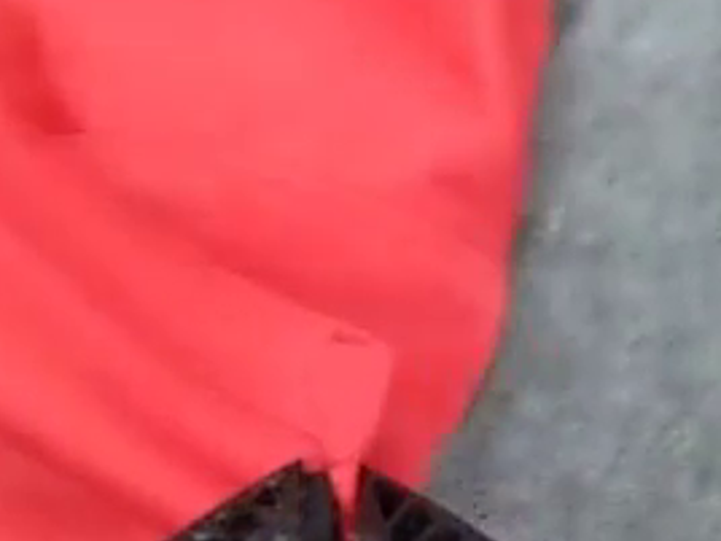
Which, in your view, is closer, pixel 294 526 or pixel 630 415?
pixel 294 526

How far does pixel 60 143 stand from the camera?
19.6cm

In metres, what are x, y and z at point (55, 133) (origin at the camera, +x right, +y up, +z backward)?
(-0.049, 0.022, -0.198)

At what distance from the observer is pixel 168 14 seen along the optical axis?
0.677ft

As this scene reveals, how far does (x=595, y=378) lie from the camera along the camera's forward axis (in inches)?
9.23

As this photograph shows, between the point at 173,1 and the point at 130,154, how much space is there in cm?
2.8

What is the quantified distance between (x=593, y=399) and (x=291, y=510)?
0.388 ft

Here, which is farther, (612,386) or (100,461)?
(612,386)

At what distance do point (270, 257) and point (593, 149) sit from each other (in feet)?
0.245

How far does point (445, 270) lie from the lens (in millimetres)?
202

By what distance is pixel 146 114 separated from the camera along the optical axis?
0.662ft

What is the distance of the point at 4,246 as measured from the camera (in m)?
0.183

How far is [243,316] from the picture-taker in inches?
7.54

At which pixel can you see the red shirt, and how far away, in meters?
[63, 65], 0.200 meters

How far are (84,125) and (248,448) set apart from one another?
0.195ft

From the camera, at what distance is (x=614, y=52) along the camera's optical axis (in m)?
0.241

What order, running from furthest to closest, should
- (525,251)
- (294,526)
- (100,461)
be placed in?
(525,251)
(100,461)
(294,526)

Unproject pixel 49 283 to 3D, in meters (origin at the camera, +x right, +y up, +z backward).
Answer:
(-0.047, -0.002, -0.184)
